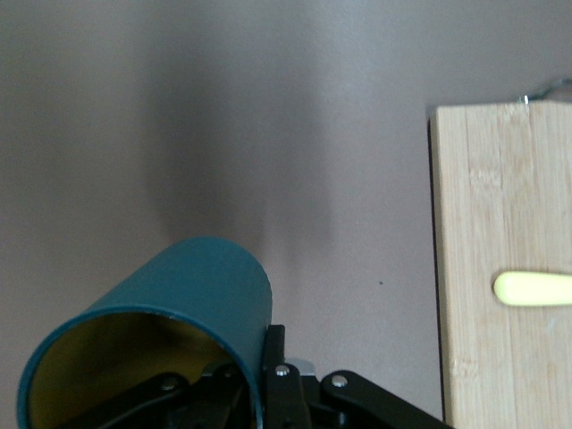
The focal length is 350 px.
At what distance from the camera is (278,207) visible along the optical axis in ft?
0.866

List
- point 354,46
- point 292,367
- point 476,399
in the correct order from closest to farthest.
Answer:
point 292,367
point 476,399
point 354,46

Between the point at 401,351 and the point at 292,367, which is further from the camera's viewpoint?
the point at 401,351

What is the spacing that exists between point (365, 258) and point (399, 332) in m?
0.059

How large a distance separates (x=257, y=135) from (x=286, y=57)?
65 mm

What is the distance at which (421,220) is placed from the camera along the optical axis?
25.6 centimetres

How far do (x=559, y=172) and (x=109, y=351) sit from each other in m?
0.294

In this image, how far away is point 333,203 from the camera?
261mm

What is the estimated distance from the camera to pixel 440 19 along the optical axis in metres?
0.262

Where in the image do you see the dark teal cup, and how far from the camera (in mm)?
(162,332), 195 mm

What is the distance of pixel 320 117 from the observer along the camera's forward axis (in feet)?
0.870

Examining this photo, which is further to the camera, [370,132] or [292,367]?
[370,132]

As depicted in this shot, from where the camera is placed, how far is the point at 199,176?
0.269 meters

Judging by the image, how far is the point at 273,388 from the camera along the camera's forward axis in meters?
0.104

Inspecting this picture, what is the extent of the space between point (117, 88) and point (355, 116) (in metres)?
0.191

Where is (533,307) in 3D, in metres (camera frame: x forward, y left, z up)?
(0.233, -0.167, -0.062)

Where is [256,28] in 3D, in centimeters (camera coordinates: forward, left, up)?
(27.3, 2.5, 14.9)

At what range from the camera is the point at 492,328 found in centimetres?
23.4
